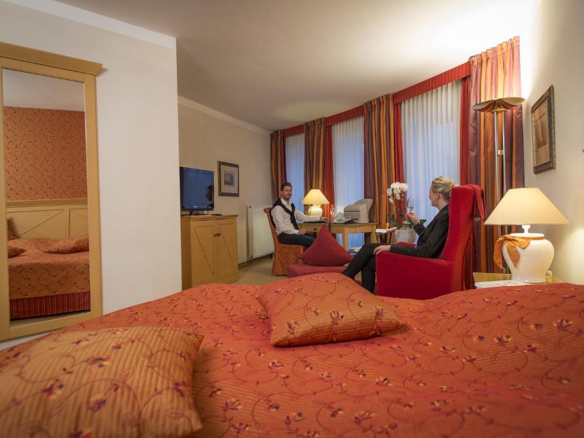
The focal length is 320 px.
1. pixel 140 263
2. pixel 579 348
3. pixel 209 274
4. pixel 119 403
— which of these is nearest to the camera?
pixel 119 403

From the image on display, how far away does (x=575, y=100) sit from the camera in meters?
1.86

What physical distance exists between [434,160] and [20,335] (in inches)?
188

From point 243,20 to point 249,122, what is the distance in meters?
3.21

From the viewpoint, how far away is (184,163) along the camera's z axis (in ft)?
15.2

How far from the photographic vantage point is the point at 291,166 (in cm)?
643

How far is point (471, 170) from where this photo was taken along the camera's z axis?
365 centimetres

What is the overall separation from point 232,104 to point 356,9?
273 cm

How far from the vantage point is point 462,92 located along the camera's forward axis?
383 centimetres

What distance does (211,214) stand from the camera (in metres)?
4.47

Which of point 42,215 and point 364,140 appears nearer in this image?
point 42,215

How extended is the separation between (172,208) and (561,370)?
9.94 ft

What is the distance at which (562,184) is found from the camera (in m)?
2.12

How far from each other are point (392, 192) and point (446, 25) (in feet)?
5.67

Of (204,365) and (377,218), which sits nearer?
(204,365)

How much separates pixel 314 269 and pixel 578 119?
205 centimetres

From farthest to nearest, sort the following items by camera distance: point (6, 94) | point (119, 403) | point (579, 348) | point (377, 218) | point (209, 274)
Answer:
point (377, 218), point (209, 274), point (6, 94), point (579, 348), point (119, 403)

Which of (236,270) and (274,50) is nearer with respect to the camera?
(274,50)

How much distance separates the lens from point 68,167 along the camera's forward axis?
254 centimetres

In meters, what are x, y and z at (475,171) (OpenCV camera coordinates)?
(2.09, -0.54, 3.61)

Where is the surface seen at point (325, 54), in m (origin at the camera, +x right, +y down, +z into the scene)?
(0.37, -1.79, 3.46)

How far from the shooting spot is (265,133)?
655 cm

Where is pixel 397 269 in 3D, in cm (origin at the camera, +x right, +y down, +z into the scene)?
(79, 38, 236)
